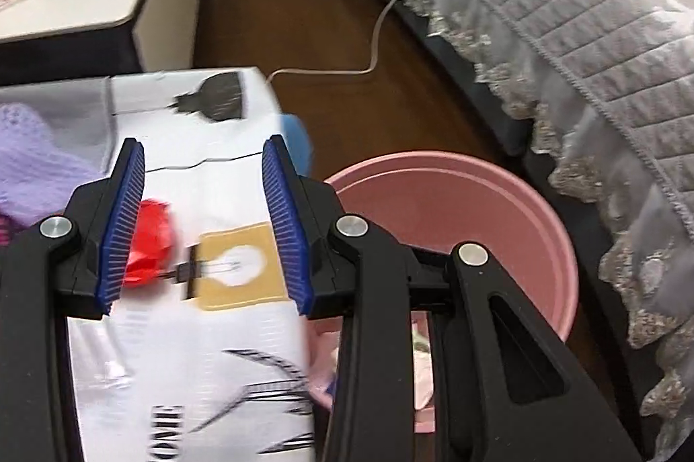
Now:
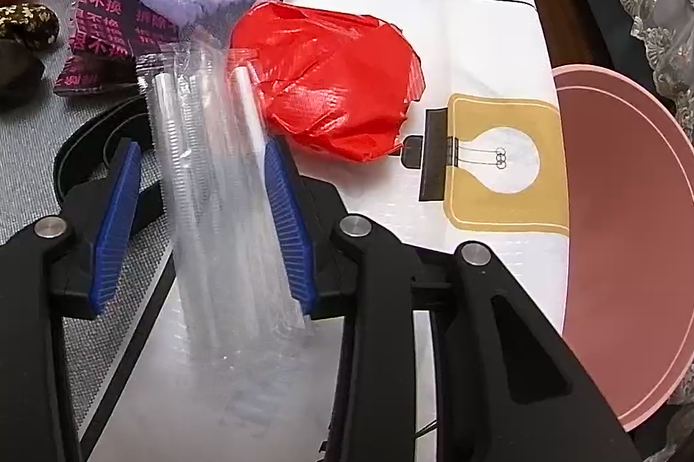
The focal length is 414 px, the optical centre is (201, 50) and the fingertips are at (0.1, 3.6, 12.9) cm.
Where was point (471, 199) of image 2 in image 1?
[214, 293]
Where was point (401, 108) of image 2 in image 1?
[157, 253]
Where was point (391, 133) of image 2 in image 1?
[154, 268]
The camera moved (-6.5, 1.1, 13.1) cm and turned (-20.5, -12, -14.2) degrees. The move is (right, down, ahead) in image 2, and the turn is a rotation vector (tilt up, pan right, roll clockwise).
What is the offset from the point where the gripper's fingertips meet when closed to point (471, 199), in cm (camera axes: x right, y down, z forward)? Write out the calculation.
Match in image 1: (214, 293)
Lens distortion: too large to triangulate
Depth ≈ 11.7 cm
Right of the camera ≈ 9.6 cm
Down from the camera ≈ 5.3 cm
From the fingertips = (right, down, depth) - fingertips = (9.6, 5.3, 11.7) - (0.1, 3.6, 12.9) = (9.5, 1.7, -1.2) cm
Between the fingers? no
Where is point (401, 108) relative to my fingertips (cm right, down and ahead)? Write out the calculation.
Match in image 1: (157, 253)
Lens distortion: too large to triangulate
Depth ≈ 13.1 cm
Right of the camera ≈ 6.9 cm
Down from the camera ≈ 2.0 cm
From the fingertips = (right, down, depth) - fingertips = (6.9, 2.0, 13.1) - (0.1, 3.6, 12.9) = (6.8, -1.6, 0.2) cm
Between the fingers? no
